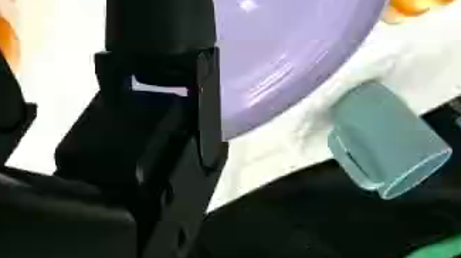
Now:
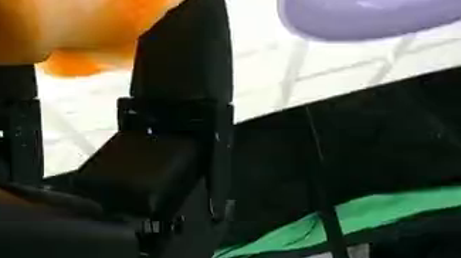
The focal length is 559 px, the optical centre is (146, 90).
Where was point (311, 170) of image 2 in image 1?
out of view
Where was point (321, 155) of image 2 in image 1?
out of view
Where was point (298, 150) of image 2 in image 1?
out of view
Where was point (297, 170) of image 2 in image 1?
out of view
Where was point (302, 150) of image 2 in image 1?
out of view
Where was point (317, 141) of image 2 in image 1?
out of view
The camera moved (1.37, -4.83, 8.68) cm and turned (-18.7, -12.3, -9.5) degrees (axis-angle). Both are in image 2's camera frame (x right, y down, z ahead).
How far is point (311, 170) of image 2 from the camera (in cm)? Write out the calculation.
Same point in image 1: out of view, so can't triangulate
Estimated depth ≈ 82.8 cm
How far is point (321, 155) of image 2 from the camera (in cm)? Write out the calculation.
Same point in image 1: out of view, so can't triangulate
Estimated depth ≈ 83.2 cm
